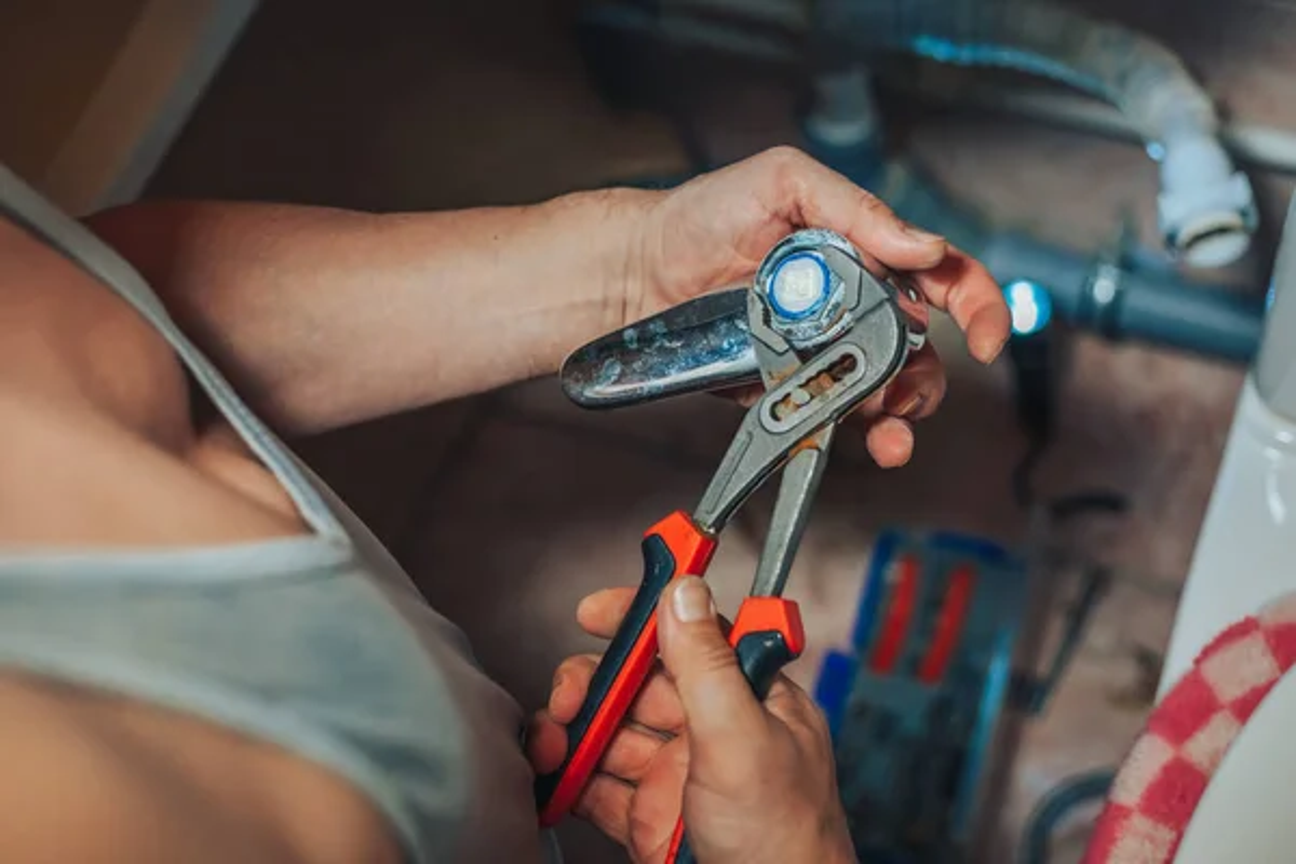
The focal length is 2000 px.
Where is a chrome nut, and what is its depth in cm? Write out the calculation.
Position in the image: (804, 288)
Endpoints: (804, 346), (806, 230)
Size in pixels = sqrt((806 - 804)**2 + (346 - 230)**2) = 116 px
Physical size ~ 4.0 cm
Depth = focal length * physical size / size in pixels = 2000 * 4.0 / 116 = 69.0 cm
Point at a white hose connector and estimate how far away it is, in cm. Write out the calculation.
Position in the image: (1204, 199)
Endpoints: (1184, 126), (1221, 266)
Size in pixels = sqrt((1221 - 1184)**2 + (266 - 126)**2) = 145 px
Physical size ~ 7.1 cm
Depth = focal length * physical size / size in pixels = 2000 * 7.1 / 145 = 97.9 cm
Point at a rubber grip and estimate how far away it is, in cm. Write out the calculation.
Position in the image: (623, 662)
Endpoints: (545, 826), (690, 519)
Size in pixels = sqrt((690 - 545)**2 + (826 - 519)**2) = 340 px
Physical size ~ 12.2 cm
Depth = focal length * physical size / size in pixels = 2000 * 12.2 / 340 = 71.8 cm
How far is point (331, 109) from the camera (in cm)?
122.6
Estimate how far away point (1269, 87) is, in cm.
112.1
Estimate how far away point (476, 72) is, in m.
1.242
